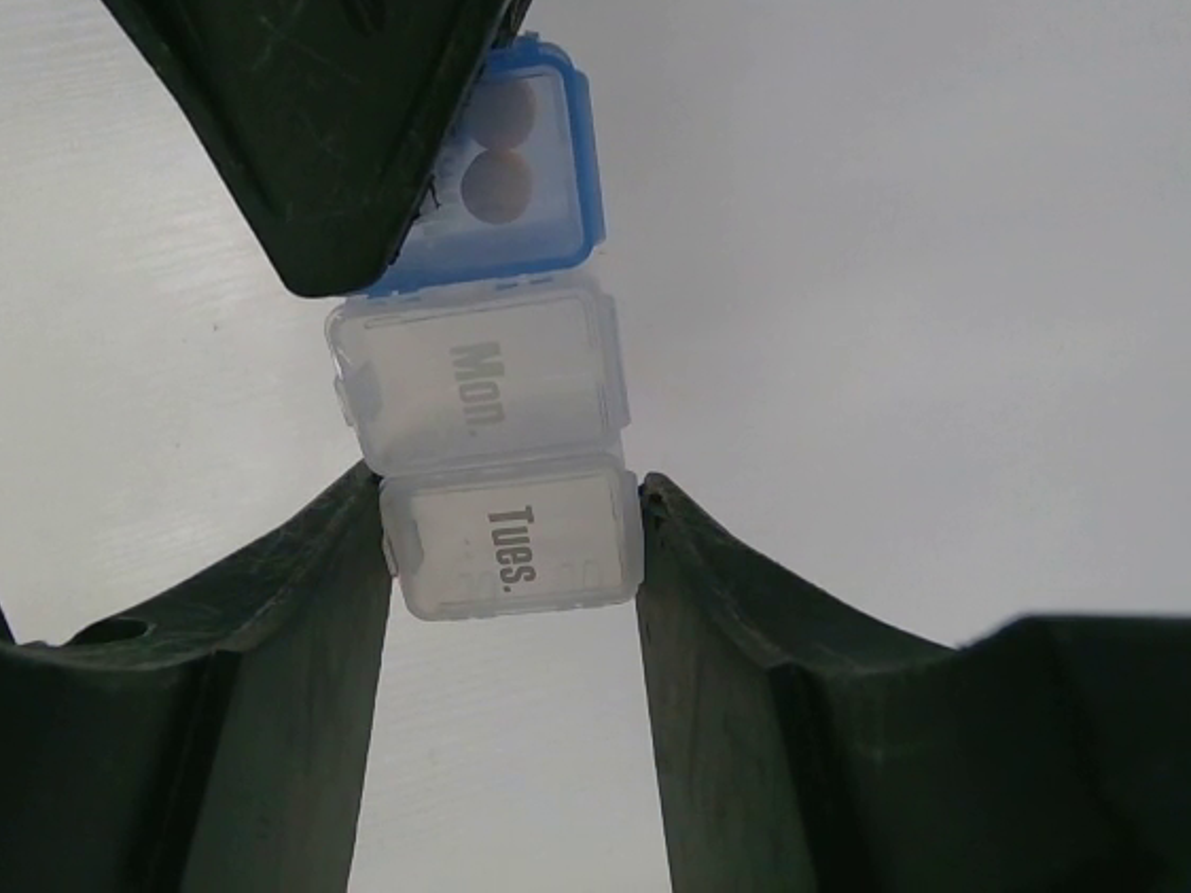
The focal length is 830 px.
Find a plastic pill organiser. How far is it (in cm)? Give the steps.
Position in the image: (480, 384)
Opposite edges: (334, 351), (613, 315)
Size in the image = √((613 − 334)² + (351 − 315)²) = 281 px
Physical size ≈ 4.5 cm
Distance = focal length × physical size / size in the image = 830 × 4.5 / 281 = 13.3 cm
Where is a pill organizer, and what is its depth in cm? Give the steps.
Position in the image: (537, 533)
Opposite edges: (386, 553), (641, 526)
Size in the image = √((641 − 386)² + (553 − 526)²) = 256 px
Physical size ≈ 4.1 cm
Distance = focal length × physical size / size in the image = 830 × 4.1 / 256 = 13.3 cm
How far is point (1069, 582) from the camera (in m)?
0.38
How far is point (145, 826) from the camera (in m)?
0.06
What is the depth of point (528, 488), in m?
0.12
